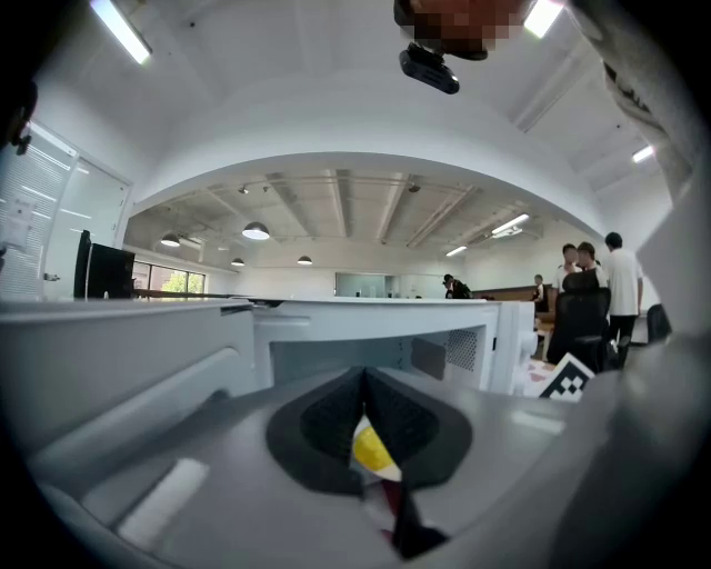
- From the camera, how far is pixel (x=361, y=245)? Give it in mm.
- 5029 mm.
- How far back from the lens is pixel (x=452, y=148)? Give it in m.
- 1.11 m, roughly.
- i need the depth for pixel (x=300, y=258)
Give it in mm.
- Approximately 4762 mm.
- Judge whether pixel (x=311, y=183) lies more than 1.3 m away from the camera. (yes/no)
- Yes
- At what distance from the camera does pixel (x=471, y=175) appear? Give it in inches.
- Approximately 46 in.
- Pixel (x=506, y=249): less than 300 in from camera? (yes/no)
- Yes
